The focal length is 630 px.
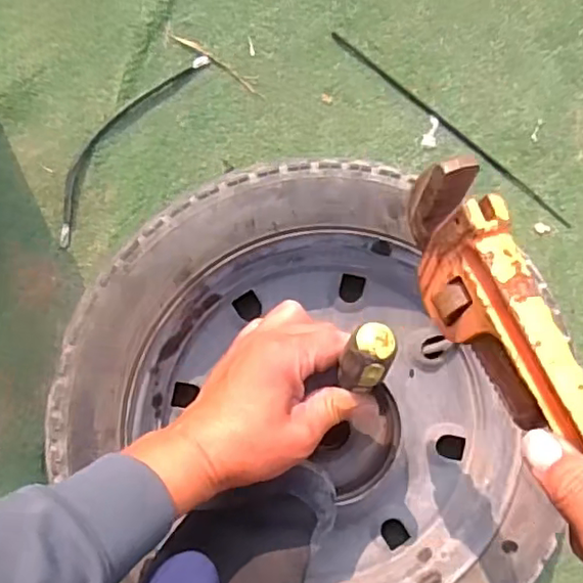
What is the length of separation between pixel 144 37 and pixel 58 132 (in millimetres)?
112

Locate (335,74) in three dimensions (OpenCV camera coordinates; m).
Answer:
(0.041, -0.202, 0.594)

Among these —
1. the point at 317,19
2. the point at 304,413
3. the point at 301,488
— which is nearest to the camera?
the point at 304,413

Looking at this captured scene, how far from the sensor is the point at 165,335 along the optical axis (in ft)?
1.634

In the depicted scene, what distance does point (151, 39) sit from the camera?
1.850 ft

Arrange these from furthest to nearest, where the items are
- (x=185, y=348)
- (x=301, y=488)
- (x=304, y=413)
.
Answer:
(x=185, y=348)
(x=301, y=488)
(x=304, y=413)

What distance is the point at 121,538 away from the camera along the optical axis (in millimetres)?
336

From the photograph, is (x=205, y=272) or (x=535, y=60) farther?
(x=535, y=60)

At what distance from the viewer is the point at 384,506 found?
1.841ft

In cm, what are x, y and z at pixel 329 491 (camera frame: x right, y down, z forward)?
(3.0, 15.4, 48.5)

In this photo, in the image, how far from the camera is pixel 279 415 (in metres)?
0.394

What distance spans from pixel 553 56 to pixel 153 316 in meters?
0.467

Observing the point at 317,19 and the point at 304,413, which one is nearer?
the point at 304,413

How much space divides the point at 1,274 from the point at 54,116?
0.143m

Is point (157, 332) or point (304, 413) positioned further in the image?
point (157, 332)

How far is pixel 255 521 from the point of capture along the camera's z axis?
480mm

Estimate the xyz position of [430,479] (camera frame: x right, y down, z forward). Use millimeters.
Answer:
(126, 170, 570)

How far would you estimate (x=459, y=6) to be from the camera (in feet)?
2.005

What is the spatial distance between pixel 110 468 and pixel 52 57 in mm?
371

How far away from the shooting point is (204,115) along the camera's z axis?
1.885 feet

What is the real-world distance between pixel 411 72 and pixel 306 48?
10.3cm

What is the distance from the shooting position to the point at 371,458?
555 mm

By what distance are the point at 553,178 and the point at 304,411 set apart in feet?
1.260
